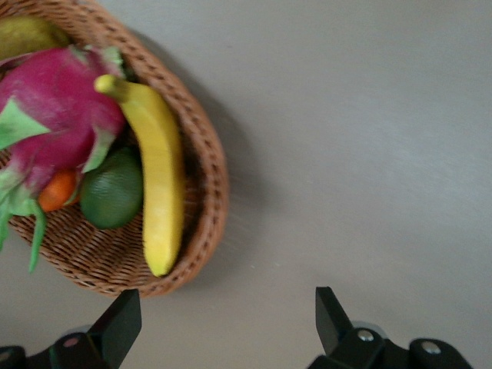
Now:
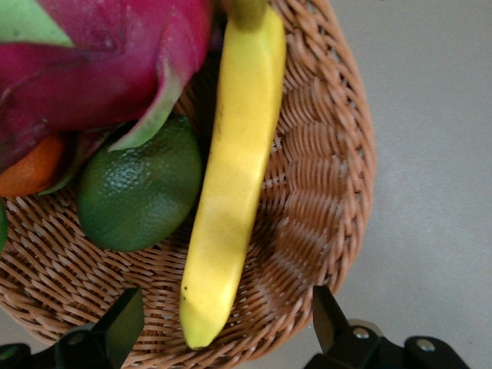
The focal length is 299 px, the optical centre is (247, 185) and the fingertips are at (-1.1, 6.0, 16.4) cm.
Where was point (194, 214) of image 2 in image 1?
[143, 199]
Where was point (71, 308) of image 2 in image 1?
[95, 269]
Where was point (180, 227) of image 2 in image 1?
[139, 209]
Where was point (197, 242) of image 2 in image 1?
[146, 215]
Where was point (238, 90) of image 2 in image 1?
[139, 127]
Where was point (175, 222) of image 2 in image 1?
[132, 205]
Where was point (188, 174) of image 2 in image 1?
[130, 177]
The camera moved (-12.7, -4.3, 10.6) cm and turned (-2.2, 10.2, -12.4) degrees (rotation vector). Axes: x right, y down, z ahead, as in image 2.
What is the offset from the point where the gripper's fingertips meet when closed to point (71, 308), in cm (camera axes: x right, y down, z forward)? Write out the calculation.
Match in image 1: (95, 269)
Lens distortion: small
With the camera's turn undone = (95, 269) rotated by (2.2, -10.2, 12.4) degrees = (7, 222)
Parallax in y = 222 − 308 = -86 px
Pixels from centre = 222 − 185 = 37 px
Depth = (focal length × move down − pixels from centre × move ahead) / parallax = (299 × (-4.3) − 37 × 10.6) / (-86) = (-1285.7 − 392.2) / (-86) = -1677.9 / (-86) = 19.5 cm
Right of the camera ≈ -11.7 cm
Down from the camera ≈ 8.1 cm
Offset = (right, down, depth) − fingertips = (-11.7, 8.1, 19.5) − (-1.1, 6.0, 16.4) = (-10.6, 2.1, 3.1) cm
Between the fingers? no
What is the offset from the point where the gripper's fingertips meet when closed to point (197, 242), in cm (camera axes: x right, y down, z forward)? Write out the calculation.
Match in image 1: (146, 215)
Lens distortion: small
With the camera's turn undone = (146, 215) rotated by (2.2, -10.2, 12.4) degrees = (80, 175)
Parallax in x = 80 − 197 = -117 px
Pixels from centre = 80 − 247 = -167 px
Depth = (focal length × move right − pixels from centre × move ahead) / parallax = (299 × (-12.7) − (-167) × 10.6) / (-117) = (-3797.3 − (-1770.2)) / (-117) = -2027.1 / (-117) = 17.3 cm
Right of the camera = (x − centre x) × depth / focal length = (197 − 247) × 17.3 / 299 = -2.9 cm
Down from the camera = (y − centre y) × depth / focal length = (242 − 185) × 17.3 / 299 = 3.3 cm
Offset = (right, down, depth) − fingertips = (-2.9, 3.3, 17.3) − (-1.1, 6.0, 16.4) = (-1.8, -2.7, 0.9) cm
Between the fingers? no
